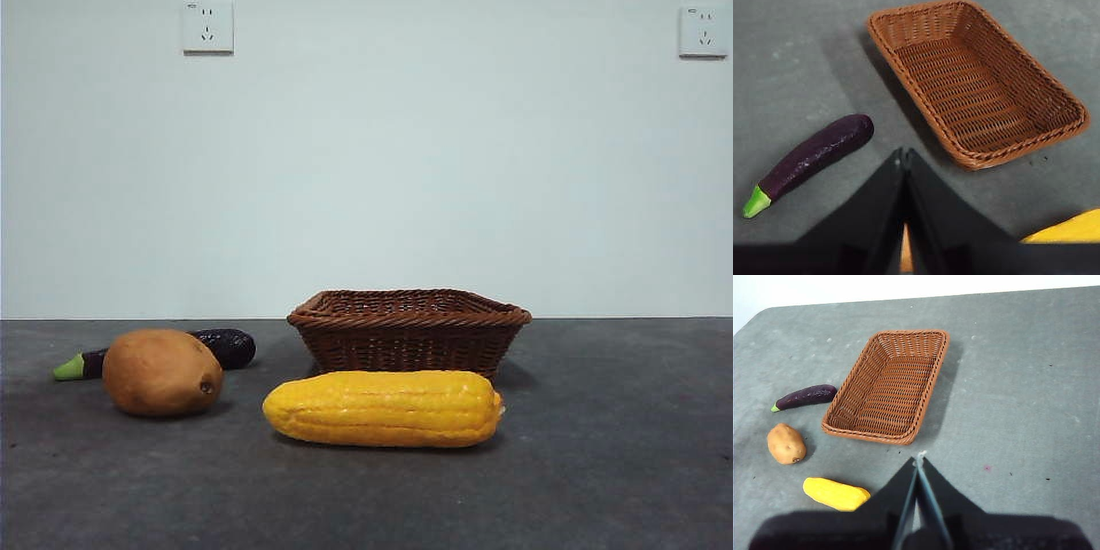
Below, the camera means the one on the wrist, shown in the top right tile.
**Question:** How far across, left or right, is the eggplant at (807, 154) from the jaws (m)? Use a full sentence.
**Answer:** Compared with the fingertips, the eggplant at (807, 154) sits off to the side by 0.105 m to the left.

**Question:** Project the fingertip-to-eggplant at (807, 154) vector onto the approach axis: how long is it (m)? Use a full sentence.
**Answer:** Measured along the approach axis, the fingertips are short of the eggplant at (807, 154) by 0.282 m.

